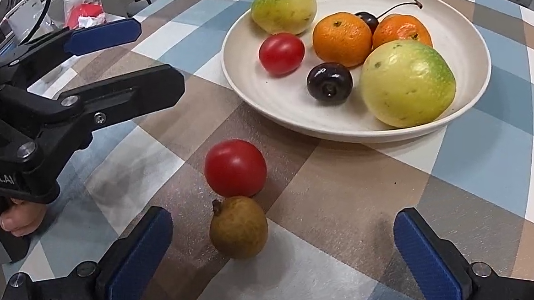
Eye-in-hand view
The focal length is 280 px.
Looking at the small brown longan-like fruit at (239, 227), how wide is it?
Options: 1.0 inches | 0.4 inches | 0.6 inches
1.0 inches
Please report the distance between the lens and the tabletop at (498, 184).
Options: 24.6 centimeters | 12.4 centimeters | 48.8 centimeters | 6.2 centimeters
12.4 centimeters
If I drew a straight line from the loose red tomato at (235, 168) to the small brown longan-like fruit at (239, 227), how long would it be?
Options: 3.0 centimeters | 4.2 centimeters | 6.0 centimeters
3.0 centimeters
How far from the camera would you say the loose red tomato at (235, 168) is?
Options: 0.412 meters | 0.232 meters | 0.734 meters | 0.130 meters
0.130 meters
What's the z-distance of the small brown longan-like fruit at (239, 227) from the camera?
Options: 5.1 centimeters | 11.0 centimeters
11.0 centimeters
